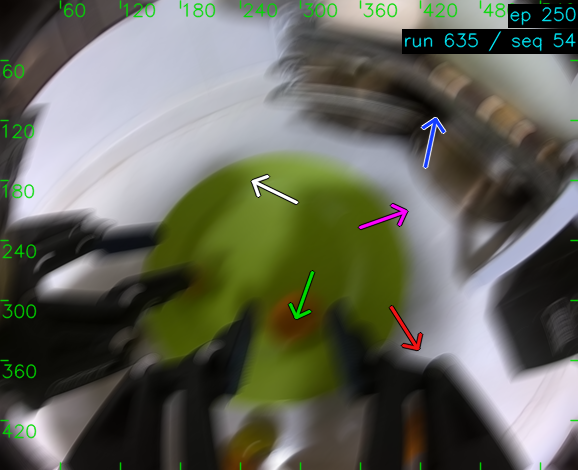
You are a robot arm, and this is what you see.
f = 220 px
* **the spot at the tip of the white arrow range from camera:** 21.5 cm
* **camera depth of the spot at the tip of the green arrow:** 11.5 cm
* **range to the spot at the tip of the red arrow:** 14.1 cm
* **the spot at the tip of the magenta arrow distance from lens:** 19.7 cm
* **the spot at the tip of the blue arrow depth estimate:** 15.4 cm
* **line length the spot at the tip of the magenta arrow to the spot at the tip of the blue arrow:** 10.1 cm
